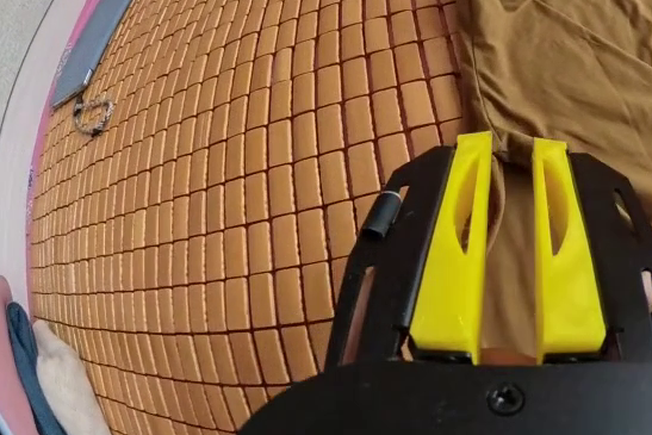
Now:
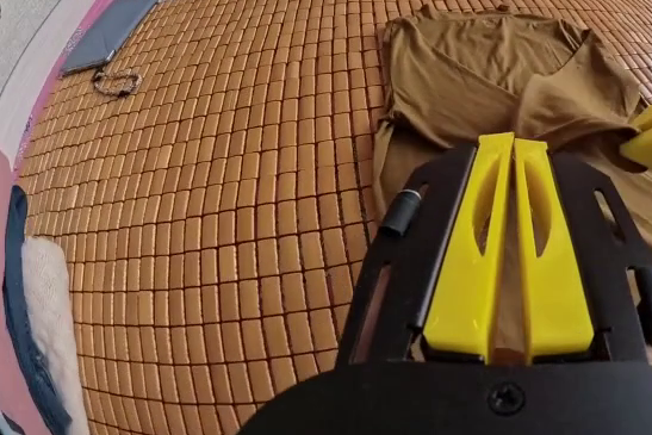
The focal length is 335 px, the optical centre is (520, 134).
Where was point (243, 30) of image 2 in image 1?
[223, 7]
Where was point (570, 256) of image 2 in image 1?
moved
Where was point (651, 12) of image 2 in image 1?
out of view
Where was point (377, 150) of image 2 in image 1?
hidden
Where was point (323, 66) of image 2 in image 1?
[327, 51]
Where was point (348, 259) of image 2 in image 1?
hidden
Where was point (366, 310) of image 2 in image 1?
on the gripper
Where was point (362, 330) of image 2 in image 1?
on the gripper
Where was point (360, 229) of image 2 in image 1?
hidden
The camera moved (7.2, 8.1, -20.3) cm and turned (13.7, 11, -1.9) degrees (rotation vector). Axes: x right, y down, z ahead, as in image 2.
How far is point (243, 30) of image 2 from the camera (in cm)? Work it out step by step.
In image 1: (223, 7)
Lens distortion: too large to triangulate
Depth by eye ≈ 45.7 cm
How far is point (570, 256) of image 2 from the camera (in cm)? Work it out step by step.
In image 1: it moved, so can't triangulate
Depth by eye ≈ 7.7 cm
